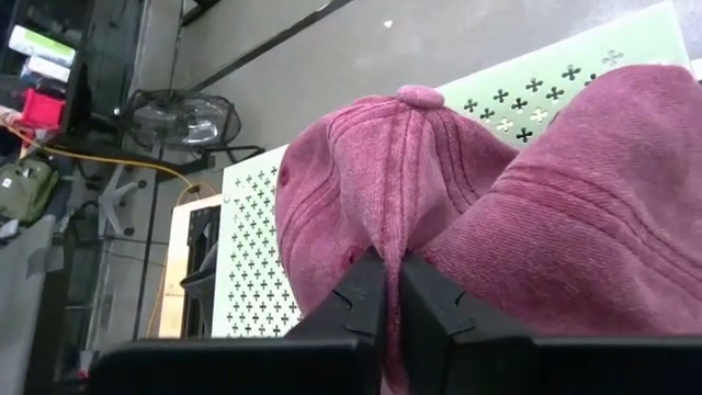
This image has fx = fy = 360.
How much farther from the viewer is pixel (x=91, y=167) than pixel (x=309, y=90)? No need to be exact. 0.9 metres
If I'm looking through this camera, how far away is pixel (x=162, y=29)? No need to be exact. 3.2 metres
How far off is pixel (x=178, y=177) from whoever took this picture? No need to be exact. 2.5 metres
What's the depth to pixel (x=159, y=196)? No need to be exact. 2.6 metres
